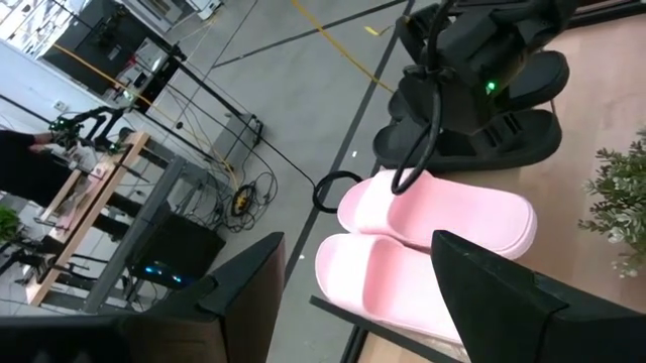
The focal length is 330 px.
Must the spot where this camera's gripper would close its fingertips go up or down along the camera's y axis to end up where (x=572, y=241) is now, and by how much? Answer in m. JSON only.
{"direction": "down", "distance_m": 0.059}

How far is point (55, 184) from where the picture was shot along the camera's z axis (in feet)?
7.49

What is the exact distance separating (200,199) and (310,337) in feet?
5.18

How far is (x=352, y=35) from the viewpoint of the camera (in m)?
2.81

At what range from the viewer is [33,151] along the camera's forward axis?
2.24 meters

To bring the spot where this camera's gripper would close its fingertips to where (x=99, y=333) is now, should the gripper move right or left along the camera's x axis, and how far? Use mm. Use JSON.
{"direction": "left", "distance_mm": 35}

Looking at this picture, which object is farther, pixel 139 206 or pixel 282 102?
pixel 282 102

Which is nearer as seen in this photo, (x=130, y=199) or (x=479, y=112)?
(x=479, y=112)

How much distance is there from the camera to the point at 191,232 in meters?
2.33

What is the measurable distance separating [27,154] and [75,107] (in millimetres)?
1674

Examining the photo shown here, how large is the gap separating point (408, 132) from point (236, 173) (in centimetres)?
258.9

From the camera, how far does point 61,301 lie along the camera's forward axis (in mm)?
2037

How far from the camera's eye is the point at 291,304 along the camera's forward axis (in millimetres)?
1823

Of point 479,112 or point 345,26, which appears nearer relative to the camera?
point 479,112

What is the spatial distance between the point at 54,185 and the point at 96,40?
41.19 inches

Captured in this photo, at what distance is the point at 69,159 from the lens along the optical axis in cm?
230.1

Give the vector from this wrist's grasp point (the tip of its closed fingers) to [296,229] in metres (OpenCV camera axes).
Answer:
(-0.200, 0.266, 1.984)

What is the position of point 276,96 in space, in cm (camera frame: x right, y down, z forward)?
(-48.0, -85.3, 314.3)

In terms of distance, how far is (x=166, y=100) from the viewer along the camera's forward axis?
8.427 ft

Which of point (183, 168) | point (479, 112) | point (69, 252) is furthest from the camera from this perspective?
point (183, 168)

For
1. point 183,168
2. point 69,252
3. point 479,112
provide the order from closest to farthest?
point 479,112 < point 69,252 < point 183,168

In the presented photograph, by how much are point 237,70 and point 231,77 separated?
118mm

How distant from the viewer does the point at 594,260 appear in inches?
16.48

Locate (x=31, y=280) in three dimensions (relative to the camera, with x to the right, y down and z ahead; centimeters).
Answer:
(-187.5, 61.2, 206.1)

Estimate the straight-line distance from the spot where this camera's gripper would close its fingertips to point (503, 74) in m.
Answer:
0.20

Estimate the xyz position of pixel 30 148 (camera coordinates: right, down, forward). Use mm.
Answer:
(-2049, -251, 2243)

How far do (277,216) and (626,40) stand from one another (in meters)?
1.98
